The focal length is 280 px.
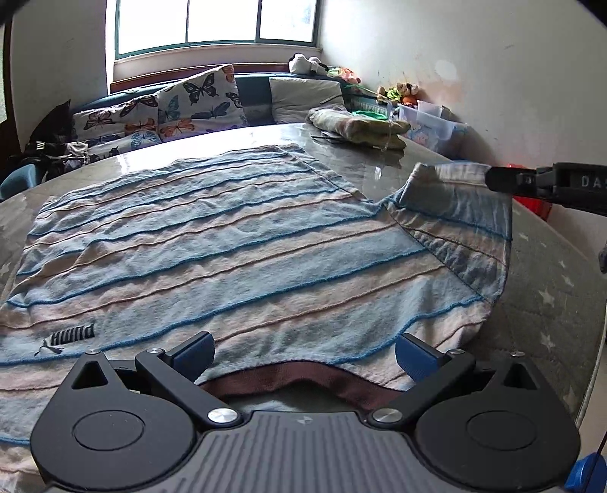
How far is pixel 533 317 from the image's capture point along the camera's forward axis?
0.197m

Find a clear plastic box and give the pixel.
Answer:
(433, 121)

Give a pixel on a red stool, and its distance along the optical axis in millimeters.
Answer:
[539,205], 983 millimeters

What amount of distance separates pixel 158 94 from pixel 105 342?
1.808 m

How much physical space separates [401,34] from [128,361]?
2482 mm

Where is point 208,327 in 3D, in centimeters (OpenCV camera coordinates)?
(-6.3, 3.9, 17.2)

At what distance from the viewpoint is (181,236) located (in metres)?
0.246

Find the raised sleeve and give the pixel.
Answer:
(459, 201)

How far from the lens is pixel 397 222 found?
0.901ft

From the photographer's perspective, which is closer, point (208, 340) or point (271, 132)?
point (208, 340)

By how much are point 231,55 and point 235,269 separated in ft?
8.896

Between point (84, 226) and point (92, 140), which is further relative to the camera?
point (92, 140)

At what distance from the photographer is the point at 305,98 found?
5.916ft

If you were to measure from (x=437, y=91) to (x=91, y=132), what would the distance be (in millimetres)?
2295

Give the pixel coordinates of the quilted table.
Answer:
(546,288)

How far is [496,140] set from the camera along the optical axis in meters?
1.314

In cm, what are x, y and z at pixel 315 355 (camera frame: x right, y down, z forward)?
(0.6, 5.3, 16.0)

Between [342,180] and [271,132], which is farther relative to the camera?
[271,132]

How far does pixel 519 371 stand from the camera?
70 millimetres

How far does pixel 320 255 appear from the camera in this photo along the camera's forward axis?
9.21 inches

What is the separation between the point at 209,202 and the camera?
29.4 centimetres

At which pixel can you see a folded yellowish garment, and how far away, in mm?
(357, 125), 463 mm
